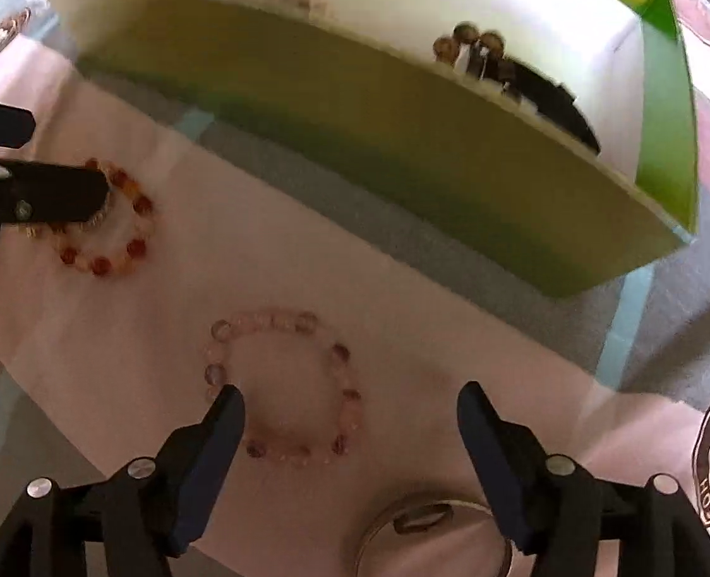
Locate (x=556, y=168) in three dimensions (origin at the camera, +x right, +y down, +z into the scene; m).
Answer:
(0.049, -0.029, 0.082)

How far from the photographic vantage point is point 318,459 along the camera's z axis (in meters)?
0.121

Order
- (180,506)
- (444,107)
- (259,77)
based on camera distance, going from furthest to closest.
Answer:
1. (259,77)
2. (444,107)
3. (180,506)

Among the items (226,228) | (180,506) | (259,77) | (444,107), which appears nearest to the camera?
(180,506)

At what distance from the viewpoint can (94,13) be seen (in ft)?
0.341

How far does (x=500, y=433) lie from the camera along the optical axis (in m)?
0.087

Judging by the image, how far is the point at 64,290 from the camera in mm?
128

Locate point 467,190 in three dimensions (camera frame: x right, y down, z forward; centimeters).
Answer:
(3.4, -3.0, 11.2)

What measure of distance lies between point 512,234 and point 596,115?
0.386 feet

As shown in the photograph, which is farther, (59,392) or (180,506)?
(59,392)

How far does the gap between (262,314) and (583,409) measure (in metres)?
0.129

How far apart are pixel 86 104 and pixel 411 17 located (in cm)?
18.0

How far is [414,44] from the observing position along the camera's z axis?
16.7 centimetres

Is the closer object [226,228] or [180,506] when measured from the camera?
[180,506]

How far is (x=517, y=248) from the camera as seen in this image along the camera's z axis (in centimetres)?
12.5

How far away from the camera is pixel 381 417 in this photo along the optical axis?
0.414 ft

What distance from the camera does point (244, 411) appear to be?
0.372ft

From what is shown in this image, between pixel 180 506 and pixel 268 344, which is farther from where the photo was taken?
pixel 268 344

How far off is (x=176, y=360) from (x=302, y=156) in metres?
0.091

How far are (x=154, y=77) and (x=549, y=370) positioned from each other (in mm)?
207

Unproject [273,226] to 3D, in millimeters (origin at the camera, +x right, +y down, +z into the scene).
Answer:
(-30, -23, 140)

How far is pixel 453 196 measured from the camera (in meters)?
0.119

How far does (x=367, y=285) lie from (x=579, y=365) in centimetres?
9.1
